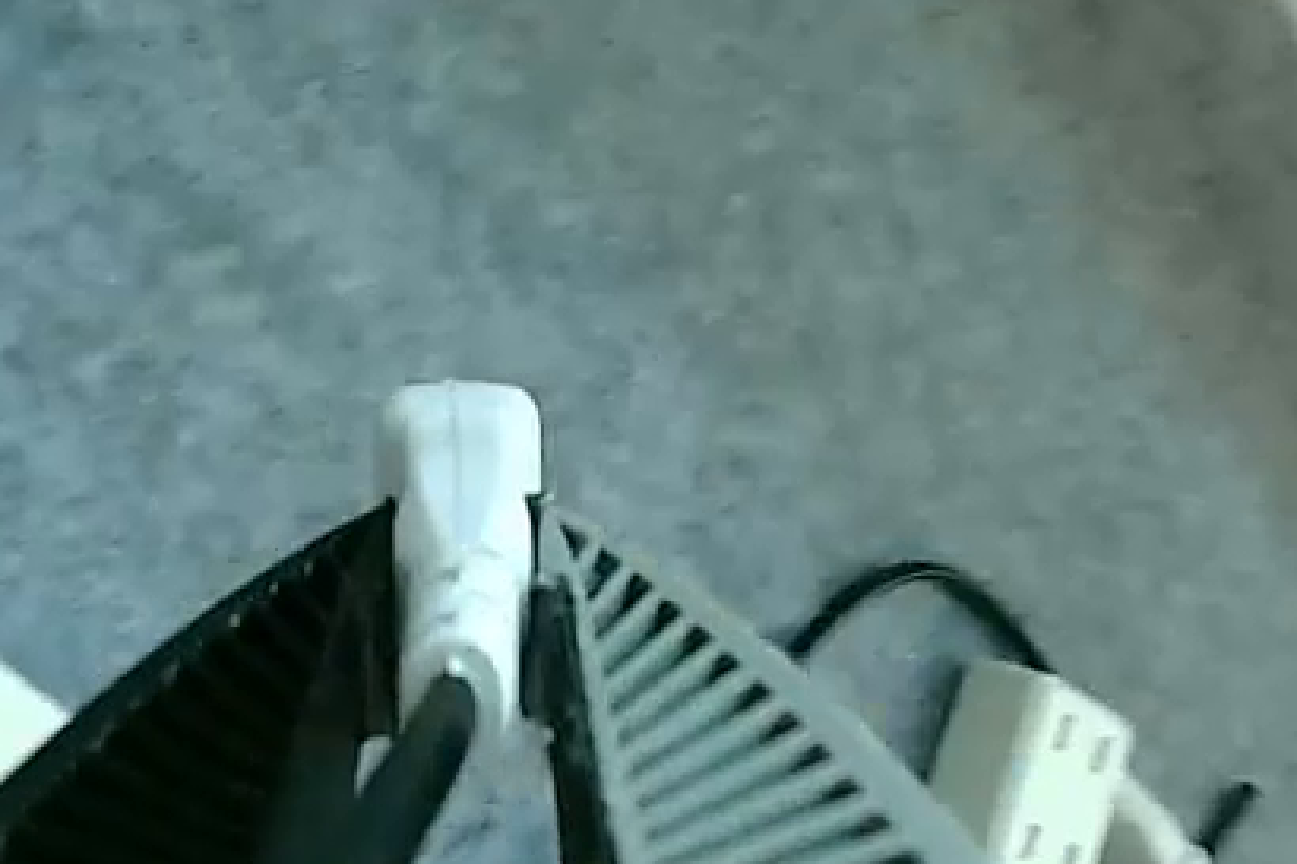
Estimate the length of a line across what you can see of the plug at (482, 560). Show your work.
Actual size ≈ 1.2 cm
Endpoints: (397, 560), (533, 560)
Size in the image = 533 - 397 = 136 px
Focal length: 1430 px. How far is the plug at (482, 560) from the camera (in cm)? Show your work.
Distance from the camera = focal length * actual size / size in the image = 1430 * 1.2 / 136 = 12.6 cm
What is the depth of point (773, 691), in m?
0.10
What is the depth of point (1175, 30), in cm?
38.5
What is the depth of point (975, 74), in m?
0.33
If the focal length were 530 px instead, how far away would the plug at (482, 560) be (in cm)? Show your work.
Distance from the camera = focal length * actual size / size in the image = 530 * 1.2 / 136 = 4.7 cm
